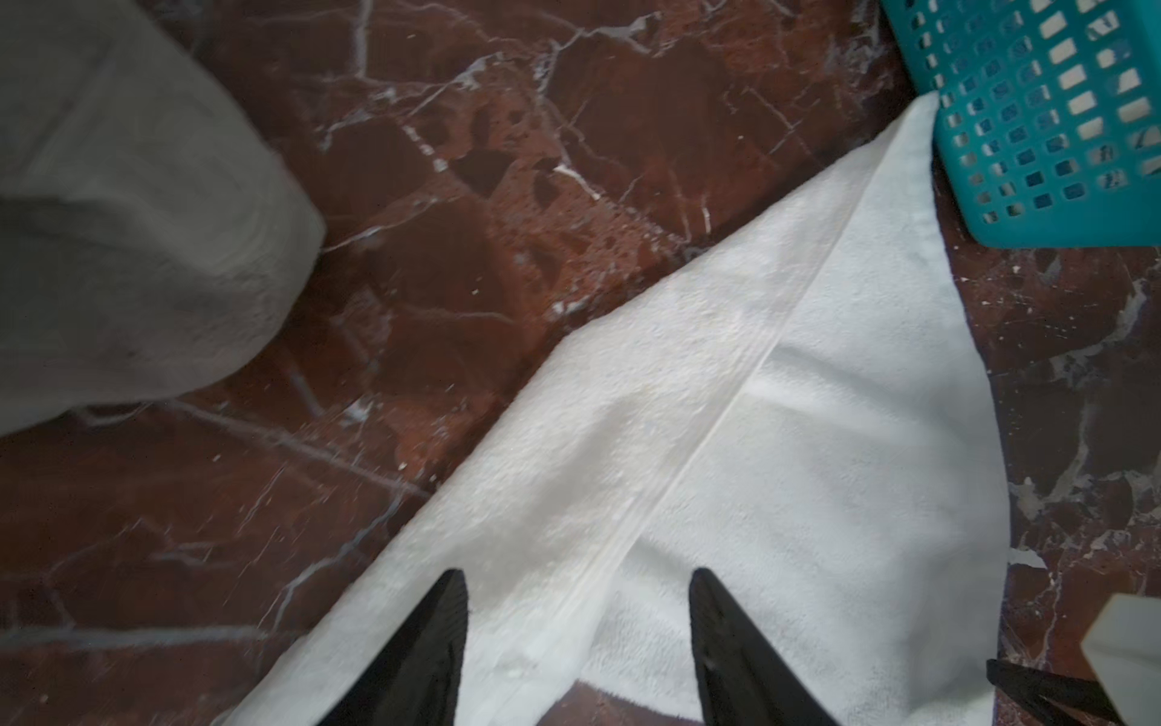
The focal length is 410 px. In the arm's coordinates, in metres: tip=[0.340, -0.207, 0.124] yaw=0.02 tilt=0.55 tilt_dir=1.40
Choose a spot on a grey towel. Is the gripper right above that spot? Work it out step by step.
Grey towel: pixel (125, 221)
Spot straight below the gripper: (550, 499)
Offset right in the picture ≈ -0.121 m
Offset up in the picture ≈ 0.089 m
Picture right, in the arm's axes = (cos(yaw), sin(yaw)) = (cos(0.02), sin(0.02)) = (1.000, 0.020)
Picture up, in the arm's axes = (-sin(yaw), cos(yaw)) = (-0.020, 1.000)
Move = offset right * picture right + offset up * picture up = -0.121 * (1.000, 0.020) + 0.089 * (-0.020, 1.000) = (-0.123, 0.087) m
Goal = tip + move = (0.340, -0.207) + (-0.123, 0.087) = (0.217, -0.120) m
Length of the move = sqrt((-0.123)^2 + 0.087^2) = 0.151 m
Lined up (within 0.02 m)? 0.151 >= 0.02, so no
